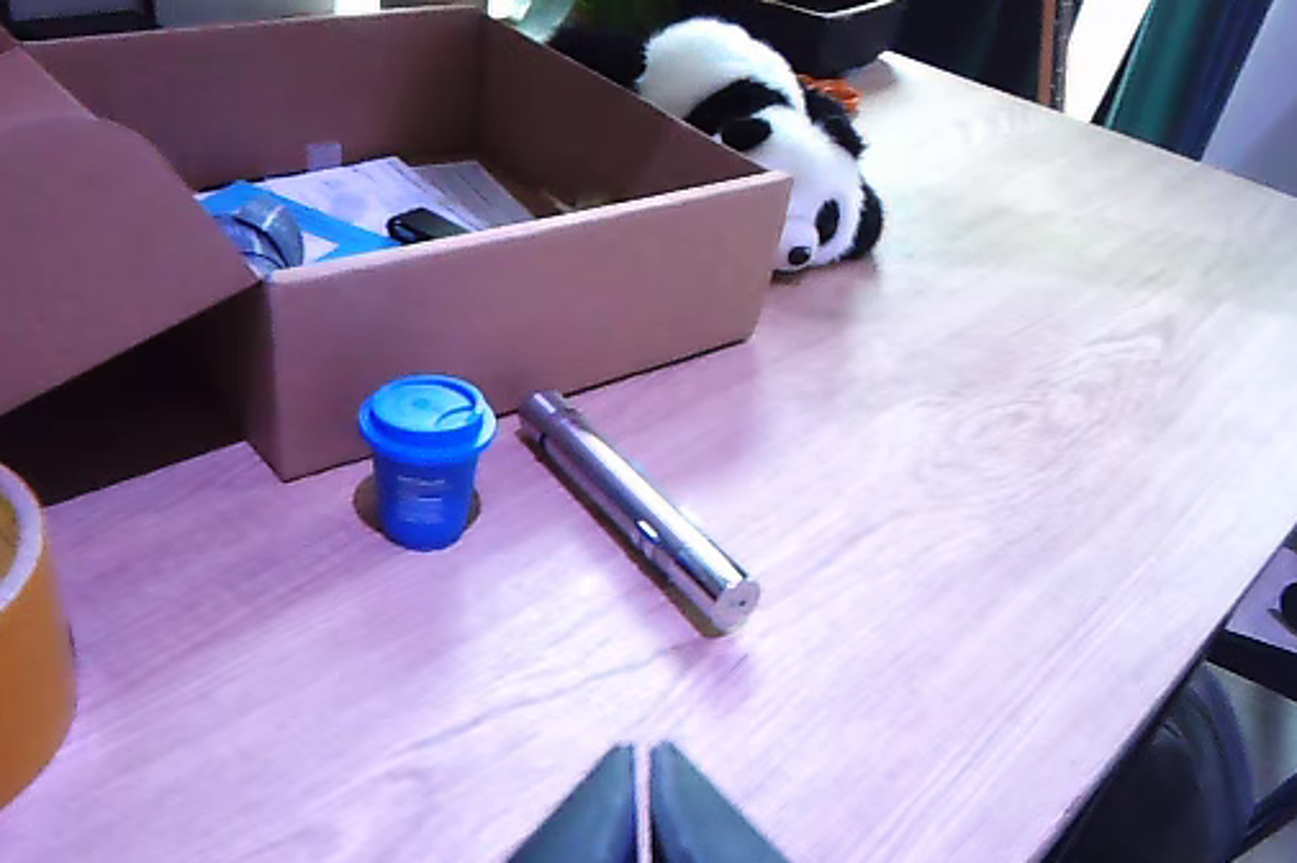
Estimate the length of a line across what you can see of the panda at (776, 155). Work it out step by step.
Real span ≈ 14.4 cm
Opposite edges: (655, 36), (871, 249)
Apparent span = sqrt((871 - 655)^2 + (249 - 36)^2) = 303 px
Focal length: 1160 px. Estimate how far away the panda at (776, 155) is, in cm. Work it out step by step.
Depth = focal length * real span / apparent span = 1160 * 14.4 / 303 = 55.1 cm
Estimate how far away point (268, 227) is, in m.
0.420
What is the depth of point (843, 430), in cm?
41.8
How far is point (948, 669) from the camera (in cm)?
32.6
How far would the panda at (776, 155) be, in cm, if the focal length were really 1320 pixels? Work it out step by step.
Depth = focal length * real span / apparent span = 1320 * 14.4 / 303 = 62.7 cm
